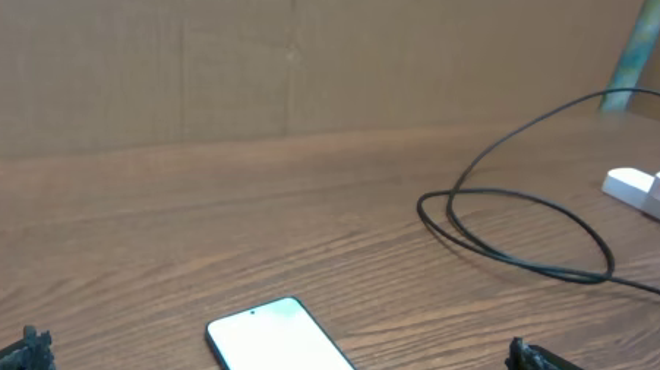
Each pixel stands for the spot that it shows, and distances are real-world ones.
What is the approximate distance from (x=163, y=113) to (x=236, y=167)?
123 mm

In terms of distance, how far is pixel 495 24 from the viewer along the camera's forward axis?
0.769 meters

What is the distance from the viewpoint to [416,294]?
0.399 m

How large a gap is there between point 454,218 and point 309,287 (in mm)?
198

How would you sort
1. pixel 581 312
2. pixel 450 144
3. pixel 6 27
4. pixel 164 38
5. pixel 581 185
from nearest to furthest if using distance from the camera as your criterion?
pixel 581 312
pixel 6 27
pixel 164 38
pixel 581 185
pixel 450 144

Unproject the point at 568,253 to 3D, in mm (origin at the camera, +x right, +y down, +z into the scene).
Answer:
(233, 68, 488)

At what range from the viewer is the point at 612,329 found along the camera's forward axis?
394 mm

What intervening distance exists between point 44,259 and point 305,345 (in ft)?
0.760

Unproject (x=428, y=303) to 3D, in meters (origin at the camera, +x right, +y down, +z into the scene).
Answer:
(0.078, 0.096, 0.391)

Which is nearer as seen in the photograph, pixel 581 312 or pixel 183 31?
pixel 581 312

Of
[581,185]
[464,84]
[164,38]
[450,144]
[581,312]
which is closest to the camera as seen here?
[581,312]

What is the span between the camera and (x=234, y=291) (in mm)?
371

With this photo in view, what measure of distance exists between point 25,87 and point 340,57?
39.8 centimetres

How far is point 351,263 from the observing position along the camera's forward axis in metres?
0.425

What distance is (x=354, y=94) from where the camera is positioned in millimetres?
707

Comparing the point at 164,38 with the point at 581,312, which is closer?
the point at 581,312

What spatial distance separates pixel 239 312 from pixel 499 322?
20.3 cm

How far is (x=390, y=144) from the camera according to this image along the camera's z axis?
0.695 metres

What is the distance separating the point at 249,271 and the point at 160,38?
322mm

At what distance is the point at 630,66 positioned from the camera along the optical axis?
980 millimetres

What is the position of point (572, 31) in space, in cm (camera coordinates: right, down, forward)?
(41.1, -26.2, 85.4)

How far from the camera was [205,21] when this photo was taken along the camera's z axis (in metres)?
0.568

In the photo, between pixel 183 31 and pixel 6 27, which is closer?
pixel 6 27
